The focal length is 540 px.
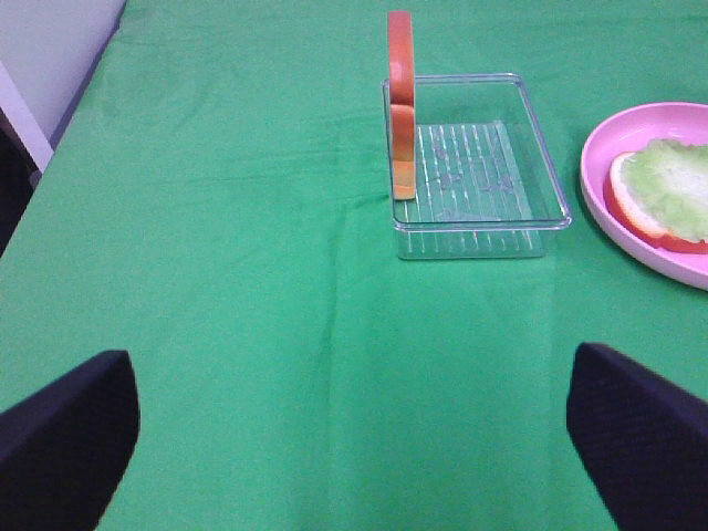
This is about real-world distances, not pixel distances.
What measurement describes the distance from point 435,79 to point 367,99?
0.286 ft

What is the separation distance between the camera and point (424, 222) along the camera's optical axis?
410 millimetres

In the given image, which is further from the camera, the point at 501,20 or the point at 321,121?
the point at 501,20

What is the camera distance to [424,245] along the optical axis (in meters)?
0.451

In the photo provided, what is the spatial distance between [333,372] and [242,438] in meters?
0.074

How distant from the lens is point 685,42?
2.100 feet

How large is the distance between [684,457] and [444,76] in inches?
19.19

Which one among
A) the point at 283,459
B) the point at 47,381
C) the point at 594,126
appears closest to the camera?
the point at 283,459

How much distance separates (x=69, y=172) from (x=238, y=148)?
6.31 inches

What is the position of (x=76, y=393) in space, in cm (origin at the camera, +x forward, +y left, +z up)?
(9.6, 4.8, -2.7)

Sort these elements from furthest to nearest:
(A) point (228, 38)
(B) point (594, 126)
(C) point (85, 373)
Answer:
(A) point (228, 38) → (B) point (594, 126) → (C) point (85, 373)

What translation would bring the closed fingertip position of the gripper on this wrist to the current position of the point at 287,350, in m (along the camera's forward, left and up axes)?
(0.279, 0.047, -0.048)

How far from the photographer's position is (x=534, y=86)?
595mm

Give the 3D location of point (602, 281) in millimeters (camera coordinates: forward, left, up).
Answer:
(431, -196, -31)

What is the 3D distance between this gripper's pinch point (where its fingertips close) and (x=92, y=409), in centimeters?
5.1

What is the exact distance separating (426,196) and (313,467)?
0.827ft

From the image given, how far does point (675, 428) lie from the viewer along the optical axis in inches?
3.40

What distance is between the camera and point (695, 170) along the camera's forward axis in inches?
18.34

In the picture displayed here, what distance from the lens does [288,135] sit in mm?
554

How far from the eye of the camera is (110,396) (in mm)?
107

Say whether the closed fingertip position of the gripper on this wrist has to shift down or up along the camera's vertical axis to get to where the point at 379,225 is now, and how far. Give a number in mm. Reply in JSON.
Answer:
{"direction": "up", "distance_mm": 46}

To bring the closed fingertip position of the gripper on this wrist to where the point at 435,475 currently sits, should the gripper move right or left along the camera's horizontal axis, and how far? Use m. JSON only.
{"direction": "right", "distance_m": 0.052}

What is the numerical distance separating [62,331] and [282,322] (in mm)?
165

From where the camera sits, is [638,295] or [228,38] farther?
[228,38]

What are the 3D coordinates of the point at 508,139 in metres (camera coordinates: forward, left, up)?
(0.538, -0.154, 0.100)

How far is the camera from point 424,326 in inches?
16.08

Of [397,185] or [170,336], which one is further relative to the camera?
[397,185]
